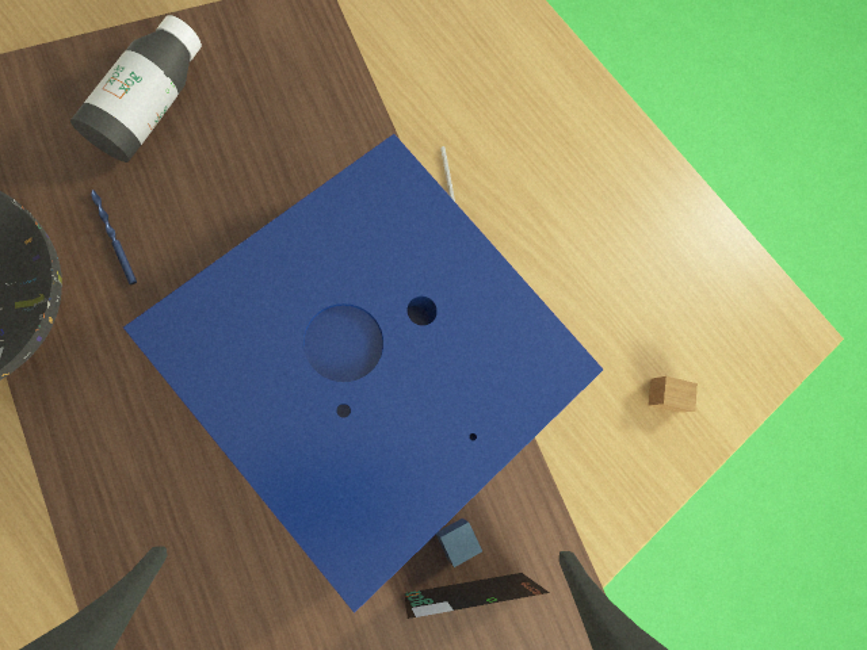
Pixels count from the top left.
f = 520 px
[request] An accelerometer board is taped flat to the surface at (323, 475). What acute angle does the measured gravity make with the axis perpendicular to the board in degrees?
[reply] 0
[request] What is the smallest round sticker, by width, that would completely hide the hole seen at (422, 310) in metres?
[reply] 0.02
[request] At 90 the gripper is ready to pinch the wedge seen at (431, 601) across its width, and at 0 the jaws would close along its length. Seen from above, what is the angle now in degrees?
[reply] 8
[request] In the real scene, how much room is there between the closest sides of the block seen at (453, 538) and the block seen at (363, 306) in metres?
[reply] 0.02
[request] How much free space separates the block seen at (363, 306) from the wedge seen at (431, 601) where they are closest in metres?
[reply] 0.03
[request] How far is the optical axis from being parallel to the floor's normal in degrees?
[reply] 16
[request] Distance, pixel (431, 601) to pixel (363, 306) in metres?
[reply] 0.20
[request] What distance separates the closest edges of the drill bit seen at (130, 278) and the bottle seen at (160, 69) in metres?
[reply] 0.03
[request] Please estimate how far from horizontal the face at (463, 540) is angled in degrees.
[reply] 0
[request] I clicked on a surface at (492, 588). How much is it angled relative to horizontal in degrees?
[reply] 90
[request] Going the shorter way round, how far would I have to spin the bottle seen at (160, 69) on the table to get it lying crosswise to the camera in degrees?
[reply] 64
